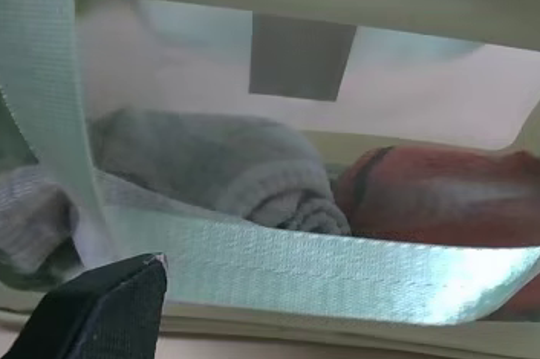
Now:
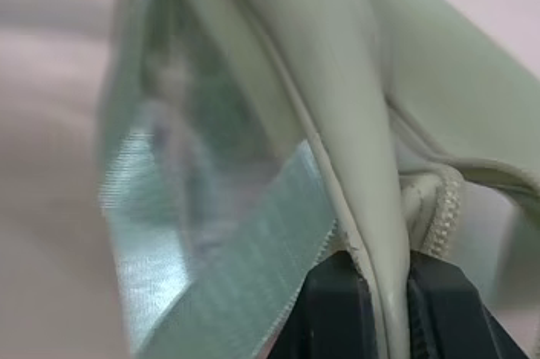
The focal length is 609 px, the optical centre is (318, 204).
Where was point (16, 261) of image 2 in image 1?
hidden
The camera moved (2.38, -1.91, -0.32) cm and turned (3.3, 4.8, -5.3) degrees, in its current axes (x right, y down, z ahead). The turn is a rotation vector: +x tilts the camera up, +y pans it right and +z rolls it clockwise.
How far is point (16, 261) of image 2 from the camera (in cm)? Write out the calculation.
Same point in image 1: hidden, so can't triangulate
Estimated depth ≈ 26.3 cm
